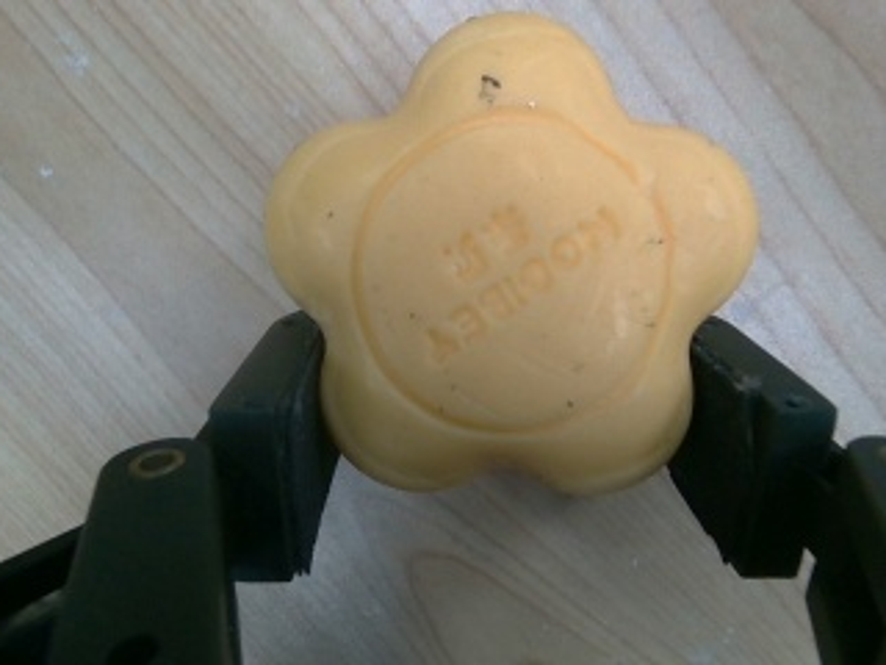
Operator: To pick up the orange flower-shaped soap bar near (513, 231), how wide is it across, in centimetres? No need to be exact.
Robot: Maybe 6cm.
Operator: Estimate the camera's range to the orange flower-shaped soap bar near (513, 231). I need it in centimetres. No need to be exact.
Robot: 7cm or so.
